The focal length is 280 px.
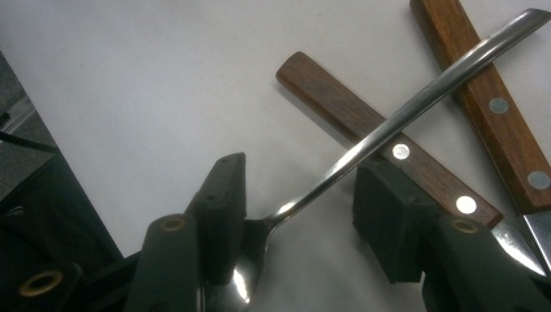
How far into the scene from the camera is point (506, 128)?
9.6 cm

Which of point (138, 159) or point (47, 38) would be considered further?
point (47, 38)

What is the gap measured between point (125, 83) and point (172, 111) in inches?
1.41

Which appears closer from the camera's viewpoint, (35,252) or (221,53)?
(221,53)

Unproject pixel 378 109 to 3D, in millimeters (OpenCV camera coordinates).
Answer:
(44, -19, 118)

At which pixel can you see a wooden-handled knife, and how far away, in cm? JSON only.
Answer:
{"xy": [421, 167], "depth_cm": 9.9}

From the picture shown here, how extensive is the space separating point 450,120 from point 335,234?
6.4cm

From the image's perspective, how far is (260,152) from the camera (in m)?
0.12

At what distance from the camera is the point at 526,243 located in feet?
0.29

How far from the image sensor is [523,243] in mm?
89

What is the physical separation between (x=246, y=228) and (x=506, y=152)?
8.9 cm

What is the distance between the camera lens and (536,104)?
4.20 inches

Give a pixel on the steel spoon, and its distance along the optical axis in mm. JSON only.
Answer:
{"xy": [364, 146], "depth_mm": 95}

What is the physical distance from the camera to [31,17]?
18.3 cm

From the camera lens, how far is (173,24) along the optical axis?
156 mm

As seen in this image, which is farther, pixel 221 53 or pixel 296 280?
pixel 221 53

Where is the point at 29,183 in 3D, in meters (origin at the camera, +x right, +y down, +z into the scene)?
(-0.217, 0.025, 0.248)

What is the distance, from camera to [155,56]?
0.15m
